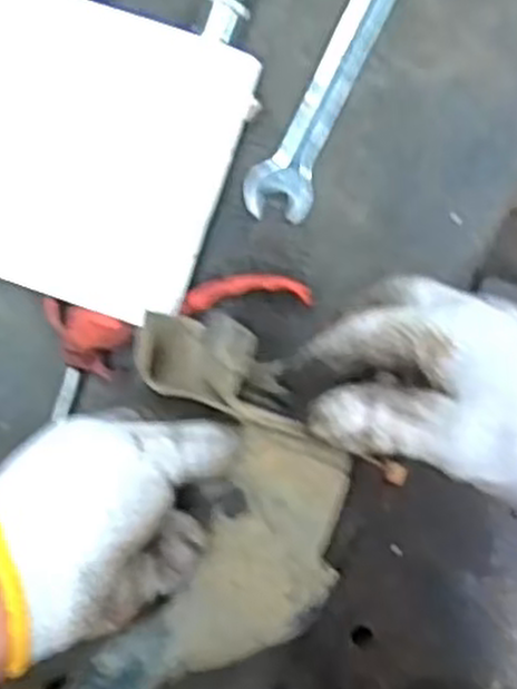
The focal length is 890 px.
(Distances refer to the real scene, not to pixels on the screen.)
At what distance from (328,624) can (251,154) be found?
0.261 meters

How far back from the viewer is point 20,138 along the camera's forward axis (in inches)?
17.54

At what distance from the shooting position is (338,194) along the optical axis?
0.462 metres

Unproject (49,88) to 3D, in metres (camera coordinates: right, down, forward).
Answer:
(-0.104, -0.127, 0.444)

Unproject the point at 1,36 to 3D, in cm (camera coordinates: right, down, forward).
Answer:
(-12.7, -15.2, 44.0)

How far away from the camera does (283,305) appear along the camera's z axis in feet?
1.544

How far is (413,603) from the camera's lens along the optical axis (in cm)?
49.3

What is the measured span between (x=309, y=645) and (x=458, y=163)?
27.5 cm

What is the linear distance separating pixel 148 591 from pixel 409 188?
0.791 feet

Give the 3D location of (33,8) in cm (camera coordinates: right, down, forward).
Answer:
(-11.0, -16.4, 43.8)

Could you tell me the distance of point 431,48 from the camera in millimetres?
459

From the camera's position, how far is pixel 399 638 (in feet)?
1.608

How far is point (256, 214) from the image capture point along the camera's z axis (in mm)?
458

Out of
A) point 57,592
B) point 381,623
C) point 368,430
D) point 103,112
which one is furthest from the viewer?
point 381,623

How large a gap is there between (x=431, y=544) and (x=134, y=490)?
21.5 centimetres

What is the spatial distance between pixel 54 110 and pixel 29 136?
0.058 feet

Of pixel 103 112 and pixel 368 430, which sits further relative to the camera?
pixel 103 112

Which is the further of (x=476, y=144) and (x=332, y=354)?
(x=476, y=144)

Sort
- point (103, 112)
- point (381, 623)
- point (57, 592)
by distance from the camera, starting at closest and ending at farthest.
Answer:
1. point (57, 592)
2. point (103, 112)
3. point (381, 623)

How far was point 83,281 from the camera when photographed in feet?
1.457

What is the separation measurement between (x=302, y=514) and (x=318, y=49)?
0.232m

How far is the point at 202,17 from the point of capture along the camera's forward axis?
0.438 m
